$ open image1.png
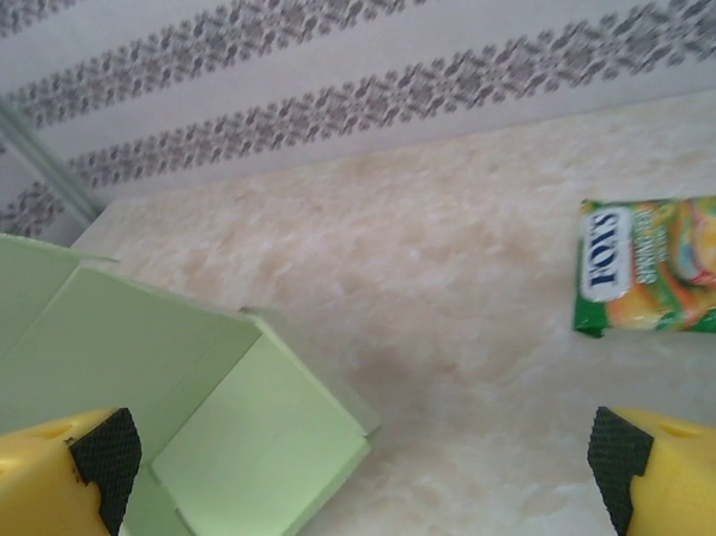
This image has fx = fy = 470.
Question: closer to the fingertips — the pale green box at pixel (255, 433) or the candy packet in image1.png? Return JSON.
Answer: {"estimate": "pale green box"}

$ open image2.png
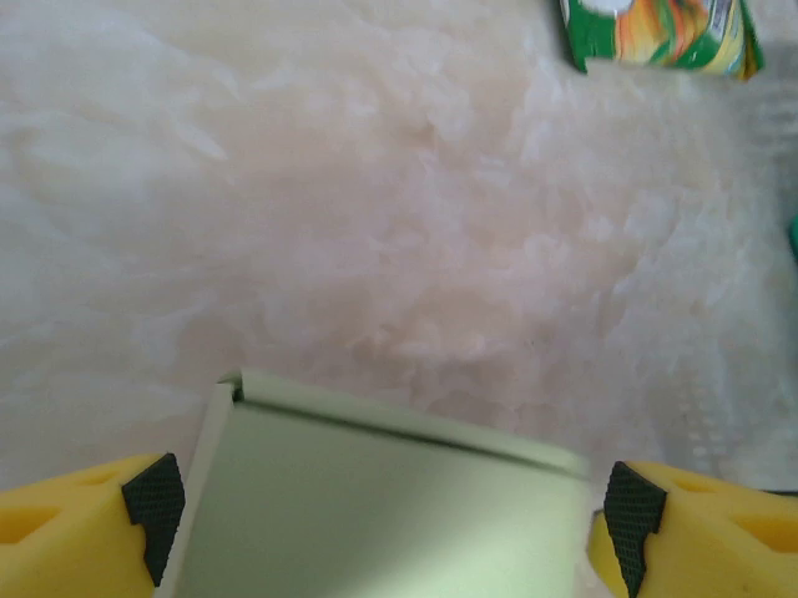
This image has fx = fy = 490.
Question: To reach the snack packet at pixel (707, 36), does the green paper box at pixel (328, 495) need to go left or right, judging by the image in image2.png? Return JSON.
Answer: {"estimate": "right"}

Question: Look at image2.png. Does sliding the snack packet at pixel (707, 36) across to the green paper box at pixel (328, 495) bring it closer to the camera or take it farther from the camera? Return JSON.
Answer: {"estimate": "closer"}

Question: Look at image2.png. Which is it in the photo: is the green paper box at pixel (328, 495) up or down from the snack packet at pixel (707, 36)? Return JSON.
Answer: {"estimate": "down"}

